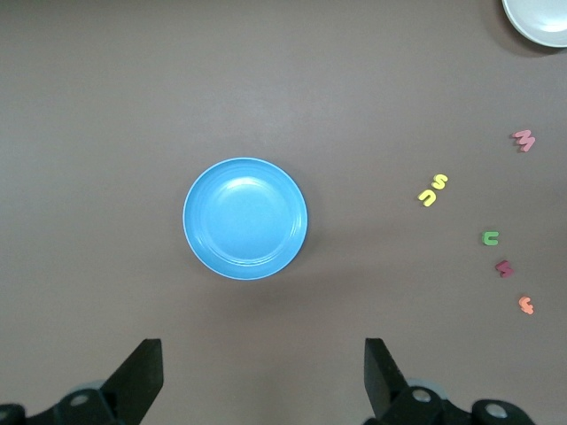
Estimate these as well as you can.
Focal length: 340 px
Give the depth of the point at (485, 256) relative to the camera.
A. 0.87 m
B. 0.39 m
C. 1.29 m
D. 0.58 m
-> D
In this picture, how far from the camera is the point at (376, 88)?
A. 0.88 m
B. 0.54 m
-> B
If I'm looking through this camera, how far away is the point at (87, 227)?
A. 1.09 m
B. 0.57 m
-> B
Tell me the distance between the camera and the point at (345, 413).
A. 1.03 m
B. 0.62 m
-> B
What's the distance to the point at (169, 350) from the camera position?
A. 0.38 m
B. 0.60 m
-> B
